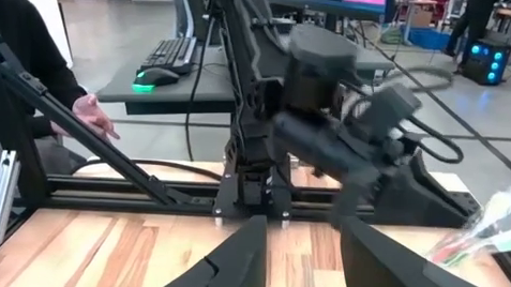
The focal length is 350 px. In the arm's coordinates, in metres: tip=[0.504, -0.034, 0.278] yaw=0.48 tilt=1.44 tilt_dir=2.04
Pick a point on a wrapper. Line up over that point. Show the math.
Wrapper: at (500, 231)
Going straight down, the gripper lands: below the picture
Gap right in the picture ≈ 0.209 m
Gap up in the picture ≈ 0.171 m
Picture right, in the arm's axes = (cos(yaw), sin(yaw)) = (cos(0.48), sin(0.48)) = (0.887, 0.462)
Picture up, in the arm's axes = (-sin(yaw), cos(yaw)) = (-0.462, 0.887)
Move = gap right × picture right + gap up × picture up = 0.209 × (0.887, 0.462) + 0.171 × (-0.462, 0.887) = (0.106, 0.248) m
Target = tip + move = (0.504, -0.034) + (0.106, 0.248) = (0.610, 0.214) m
Length of the move = √(0.106² + 0.248²) = 0.270 m
Lined up before moving (within 0.02 m)? 0.270 ≥ 0.02, so no
